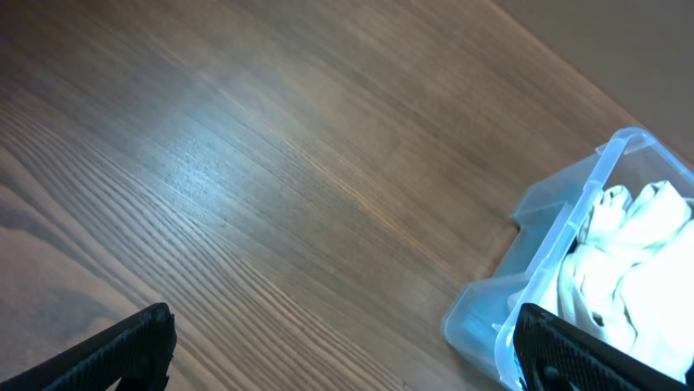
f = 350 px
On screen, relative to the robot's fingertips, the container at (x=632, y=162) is higher.
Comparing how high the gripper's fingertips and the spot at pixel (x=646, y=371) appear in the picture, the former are higher.
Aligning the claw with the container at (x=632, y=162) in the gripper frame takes 11.3 inches right and 2.0 inches down.
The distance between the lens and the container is 13.8 inches.
